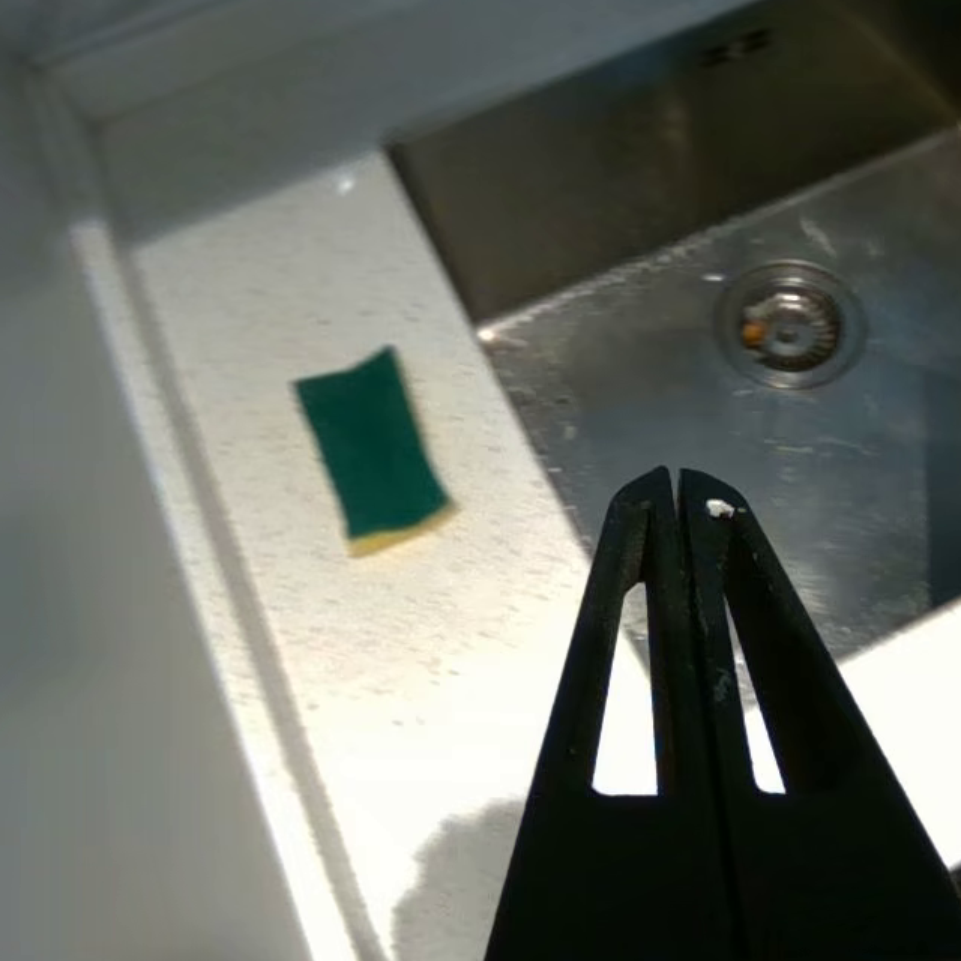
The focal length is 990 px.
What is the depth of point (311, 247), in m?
0.549
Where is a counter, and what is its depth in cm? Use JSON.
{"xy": [355, 658], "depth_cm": 46.1}
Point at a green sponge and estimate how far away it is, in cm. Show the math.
Pixel: (374, 446)
Opposite edges: (324, 470), (421, 433)
Span in the image = √((421 − 324)² + (470 − 433)²) = 104 px
Real span ≈ 5.0 cm
Depth = focal length × real span ÷ span in the image = 990 × 5.0 ÷ 104 = 47.6 cm
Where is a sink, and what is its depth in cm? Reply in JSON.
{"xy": [598, 176], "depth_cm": 70.2}
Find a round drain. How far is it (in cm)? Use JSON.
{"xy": [789, 325], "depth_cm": 79.4}
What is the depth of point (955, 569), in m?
0.706
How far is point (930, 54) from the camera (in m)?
0.744
